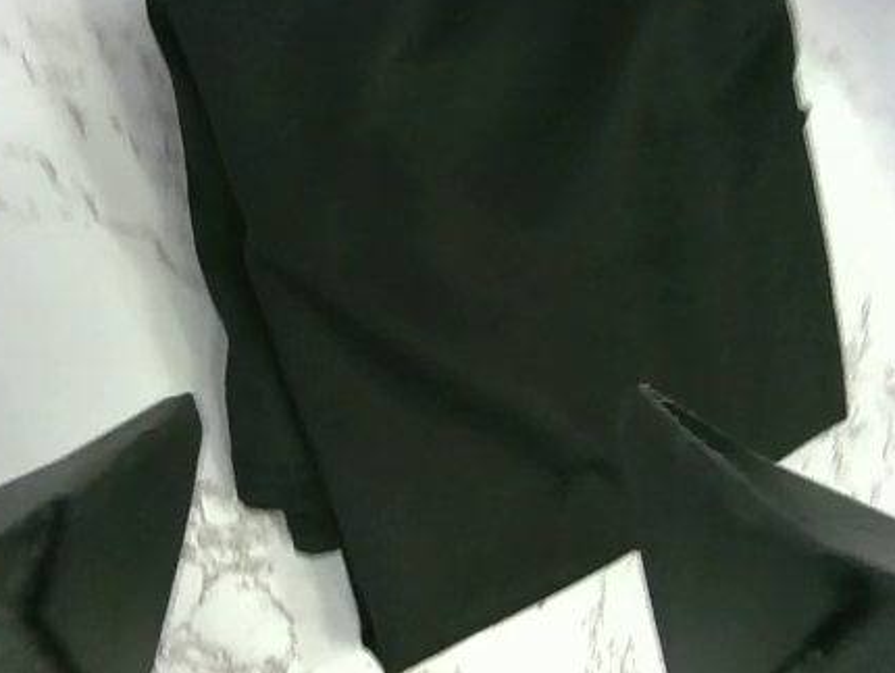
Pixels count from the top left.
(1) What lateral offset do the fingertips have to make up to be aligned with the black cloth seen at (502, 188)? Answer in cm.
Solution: Laterally, the black cloth seen at (502, 188) lies away from the gripper tips by 2.9 centimetres right.
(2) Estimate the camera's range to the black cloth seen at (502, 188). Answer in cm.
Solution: The black cloth seen at (502, 188) sits 25.8 centimetres from the camera.
